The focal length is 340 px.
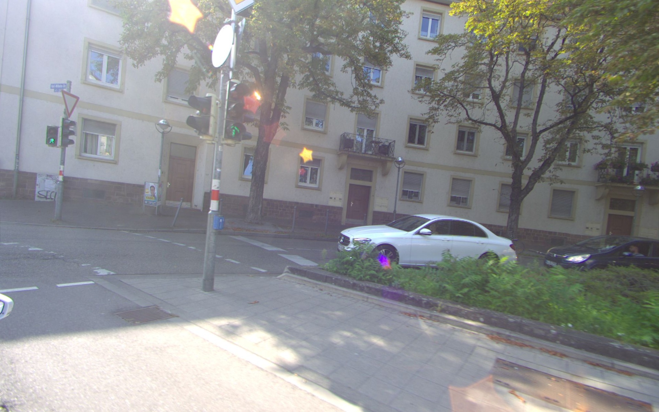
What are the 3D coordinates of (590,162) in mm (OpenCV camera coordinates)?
(15144, -2944, 19737)

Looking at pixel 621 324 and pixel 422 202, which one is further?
pixel 422 202

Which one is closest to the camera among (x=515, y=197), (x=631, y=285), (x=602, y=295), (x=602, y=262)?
(x=602, y=295)

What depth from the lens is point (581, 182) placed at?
19852 mm

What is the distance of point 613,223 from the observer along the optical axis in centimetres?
1981

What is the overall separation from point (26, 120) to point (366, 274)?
15055 millimetres

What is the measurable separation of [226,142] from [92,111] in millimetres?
12874

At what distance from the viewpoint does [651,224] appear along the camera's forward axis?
19140 mm

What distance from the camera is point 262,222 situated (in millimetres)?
15130

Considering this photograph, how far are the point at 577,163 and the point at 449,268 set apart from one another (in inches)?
773

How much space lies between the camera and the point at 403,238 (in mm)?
8208

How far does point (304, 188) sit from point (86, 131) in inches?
394

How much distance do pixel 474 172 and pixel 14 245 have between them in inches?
801

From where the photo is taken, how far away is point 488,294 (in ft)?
17.7

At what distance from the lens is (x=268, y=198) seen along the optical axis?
18.0m

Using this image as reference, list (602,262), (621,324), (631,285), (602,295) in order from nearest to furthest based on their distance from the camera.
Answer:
(621,324) → (602,295) → (631,285) → (602,262)

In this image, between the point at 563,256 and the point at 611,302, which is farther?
the point at 563,256

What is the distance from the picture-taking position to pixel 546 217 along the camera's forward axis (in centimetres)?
2013

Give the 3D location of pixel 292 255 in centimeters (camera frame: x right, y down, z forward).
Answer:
(-97, 101, 866)

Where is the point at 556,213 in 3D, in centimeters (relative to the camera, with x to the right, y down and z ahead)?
(1345, -10, 2023)

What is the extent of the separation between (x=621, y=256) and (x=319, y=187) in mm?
13178

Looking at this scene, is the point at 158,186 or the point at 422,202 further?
the point at 422,202

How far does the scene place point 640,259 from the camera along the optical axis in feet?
31.1
